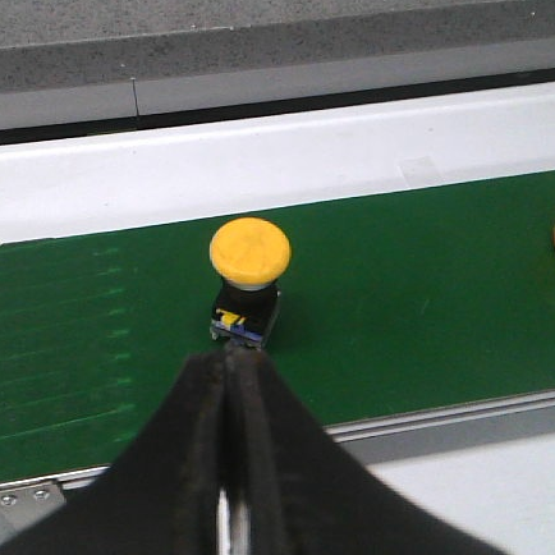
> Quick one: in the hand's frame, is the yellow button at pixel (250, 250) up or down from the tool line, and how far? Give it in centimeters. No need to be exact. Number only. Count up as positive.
-3
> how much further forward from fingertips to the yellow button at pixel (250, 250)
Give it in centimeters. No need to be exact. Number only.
18
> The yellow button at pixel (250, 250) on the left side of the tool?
no
